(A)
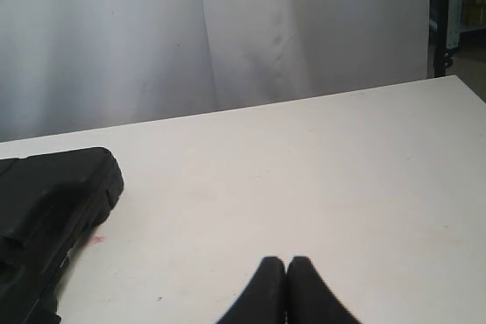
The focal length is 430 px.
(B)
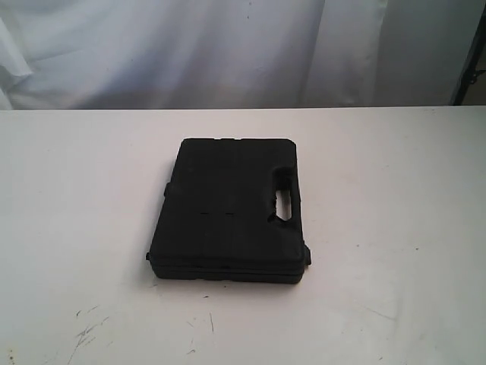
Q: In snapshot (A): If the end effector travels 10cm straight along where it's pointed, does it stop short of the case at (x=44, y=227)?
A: Yes
